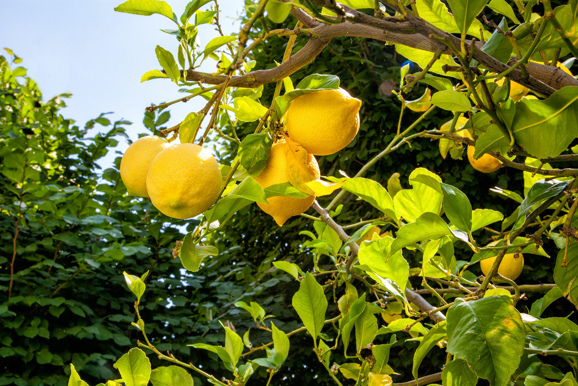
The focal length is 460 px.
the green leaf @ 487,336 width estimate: 80 mm.
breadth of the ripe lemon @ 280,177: 66 mm.
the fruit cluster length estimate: 252 mm.
